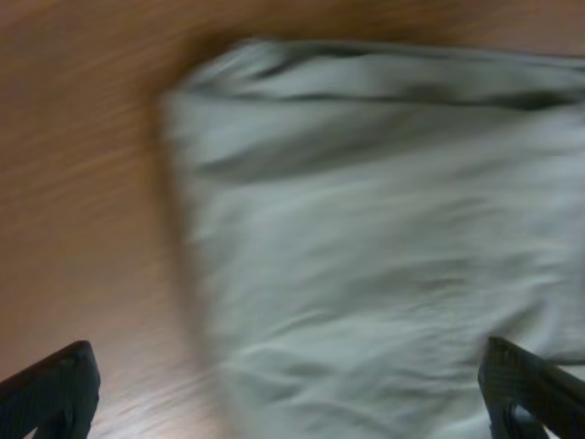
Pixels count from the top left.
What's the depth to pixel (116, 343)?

26.8 centimeters

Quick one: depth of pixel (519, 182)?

25.8 centimeters

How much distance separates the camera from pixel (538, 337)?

28.8 centimeters

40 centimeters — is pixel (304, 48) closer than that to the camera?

Yes

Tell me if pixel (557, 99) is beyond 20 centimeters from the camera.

Yes

